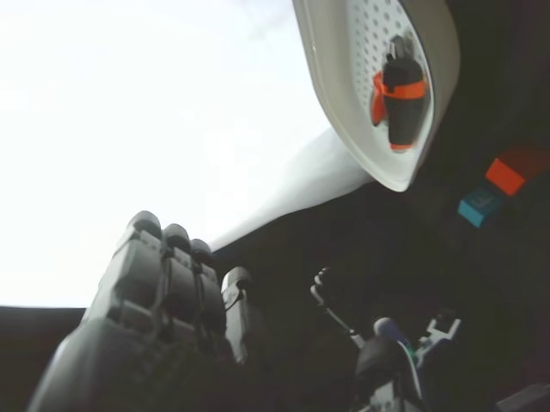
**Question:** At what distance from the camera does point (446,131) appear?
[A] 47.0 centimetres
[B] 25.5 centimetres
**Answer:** B

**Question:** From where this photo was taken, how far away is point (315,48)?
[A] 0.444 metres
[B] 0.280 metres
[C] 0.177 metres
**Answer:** B

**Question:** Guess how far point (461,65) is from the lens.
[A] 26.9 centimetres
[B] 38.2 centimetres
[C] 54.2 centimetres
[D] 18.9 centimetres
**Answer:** D

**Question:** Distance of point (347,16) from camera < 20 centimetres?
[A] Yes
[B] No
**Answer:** B

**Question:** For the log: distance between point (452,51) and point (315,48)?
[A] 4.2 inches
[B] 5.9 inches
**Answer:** B

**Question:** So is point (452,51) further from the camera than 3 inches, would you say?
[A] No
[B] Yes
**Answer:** B

